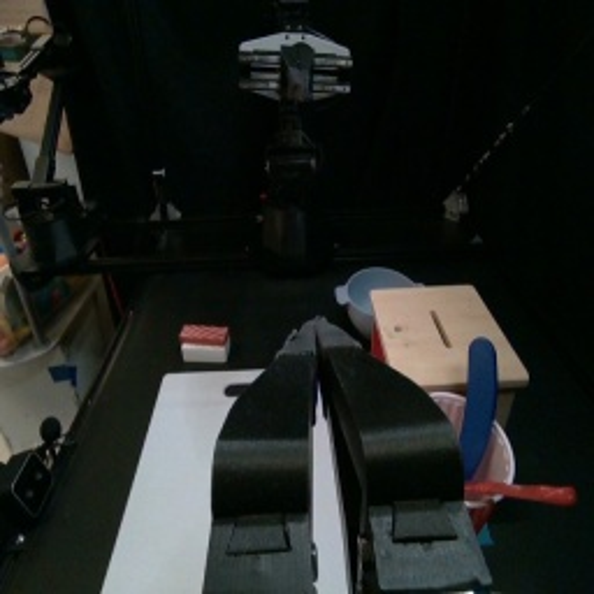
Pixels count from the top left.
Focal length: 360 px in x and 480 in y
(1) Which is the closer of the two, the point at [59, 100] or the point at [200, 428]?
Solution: the point at [200, 428]
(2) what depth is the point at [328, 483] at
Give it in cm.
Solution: around 43.3 cm
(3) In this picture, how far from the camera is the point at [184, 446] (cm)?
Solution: around 47.3 cm
